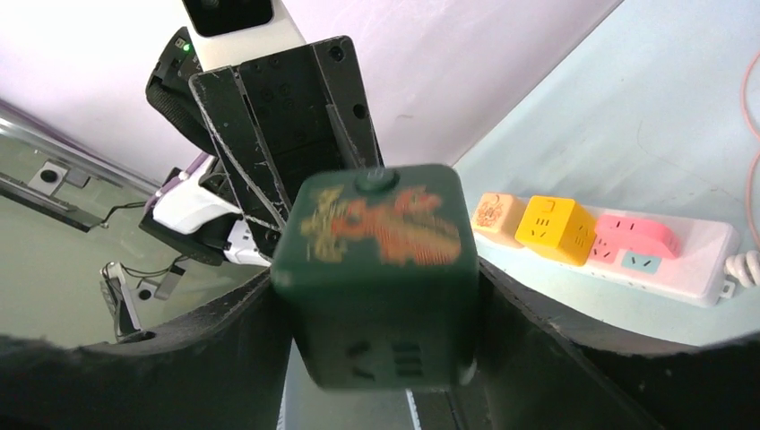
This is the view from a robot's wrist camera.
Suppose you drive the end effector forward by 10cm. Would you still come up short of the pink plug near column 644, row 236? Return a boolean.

true

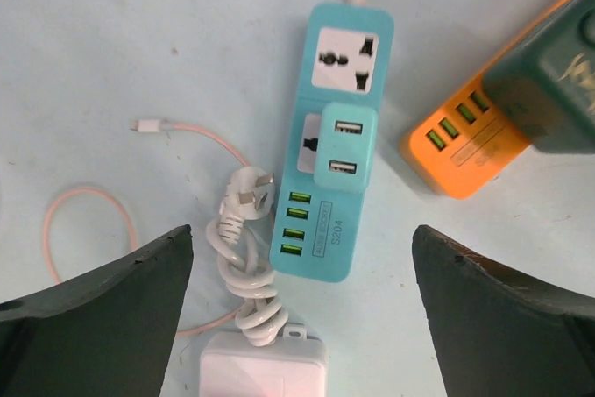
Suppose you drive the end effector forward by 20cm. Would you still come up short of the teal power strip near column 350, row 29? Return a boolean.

false

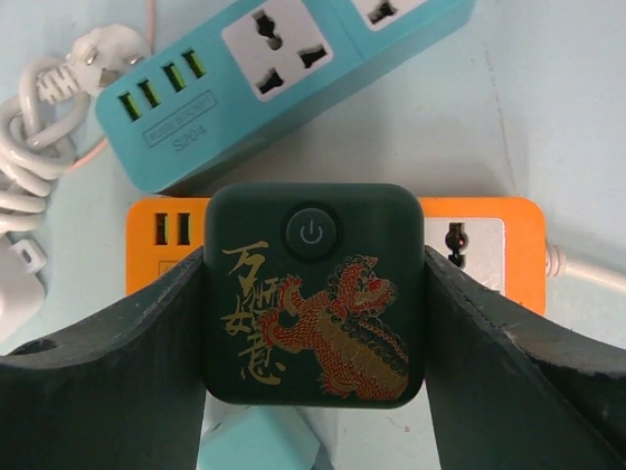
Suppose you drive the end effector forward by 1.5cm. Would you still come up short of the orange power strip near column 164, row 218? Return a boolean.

true

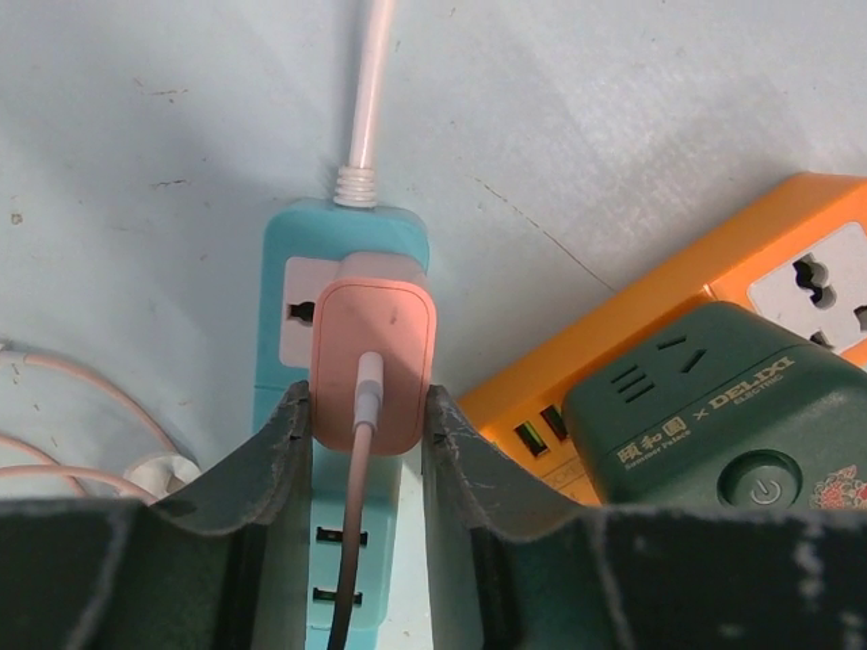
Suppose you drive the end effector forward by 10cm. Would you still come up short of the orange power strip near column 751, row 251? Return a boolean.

false

